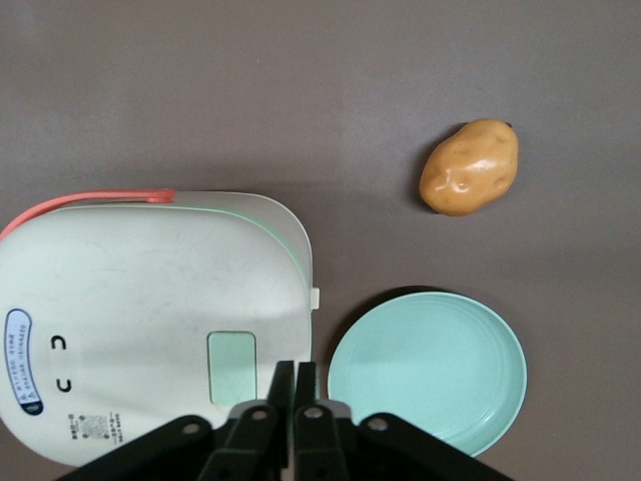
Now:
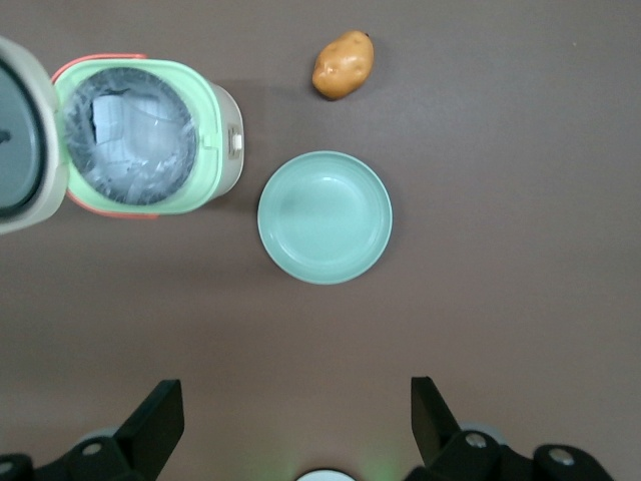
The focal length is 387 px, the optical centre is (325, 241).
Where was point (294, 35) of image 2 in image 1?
[389, 118]
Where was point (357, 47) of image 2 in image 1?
[500, 149]
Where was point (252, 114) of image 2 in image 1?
[322, 233]
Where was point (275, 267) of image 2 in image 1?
hidden
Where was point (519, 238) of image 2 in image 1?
out of view
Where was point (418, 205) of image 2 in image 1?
[564, 359]
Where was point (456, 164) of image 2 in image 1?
[625, 301]
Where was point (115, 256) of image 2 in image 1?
hidden
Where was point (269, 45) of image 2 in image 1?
[350, 133]
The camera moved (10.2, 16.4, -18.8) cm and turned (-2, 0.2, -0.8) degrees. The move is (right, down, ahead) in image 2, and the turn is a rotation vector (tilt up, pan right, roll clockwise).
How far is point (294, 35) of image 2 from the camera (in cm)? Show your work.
Same point in image 1: (389, 118)
Lens distortion: small
Corrected for the turn = (389, 118) rotated by (2, -0.2, 0.8) degrees = (390, 104)
Parallax in x = 390 − 294 = 96 px
Pixels from centre = 390 − 325 = 65 px
Depth = (focal length × move right − pixels from centre × move ahead) ÷ parallax = (387 × 10.2 − 65 × (-18.8)) ÷ 96 = (3947.4 − (-1222)) ÷ 96 = 5169.4 ÷ 96 = 53.8 cm
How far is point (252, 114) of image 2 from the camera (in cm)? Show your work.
Same point in image 1: (322, 233)
Lens distortion: small
Corrected for the turn = (322, 233) rotated by (2, -0.2, 0.8) degrees = (321, 219)
Parallax in y = 219 − 114 = 105 px
Pixels from centre = 219 − 241 = -22 px
Depth = (focal length × move down − pixels from centre × move ahead) ÷ parallax = (387 × 16.4 − (-22) × (-18.8)) ÷ 105 = (6346.8 − 413.6) ÷ 105 = 5933.2 ÷ 105 = 56.5 cm
